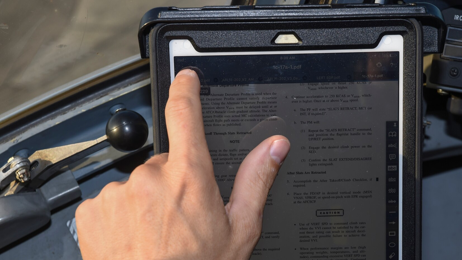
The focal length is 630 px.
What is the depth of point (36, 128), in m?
0.467
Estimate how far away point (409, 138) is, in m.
0.406
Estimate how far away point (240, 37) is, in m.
0.398
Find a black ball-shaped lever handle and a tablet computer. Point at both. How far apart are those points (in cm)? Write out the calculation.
Black ball-shaped lever handle: pixel (127, 130), depth ≈ 44.0 cm
Tablet computer: pixel (320, 183), depth ≈ 40.8 cm
Difference in the image plane ≈ 13.9 cm
Depth difference = 44.0 − 40.8 = 3.2 cm
Total distance = √(difference in the image plane² + depth difference²) = √(13.9² + 3.2²) = 14.3 cm
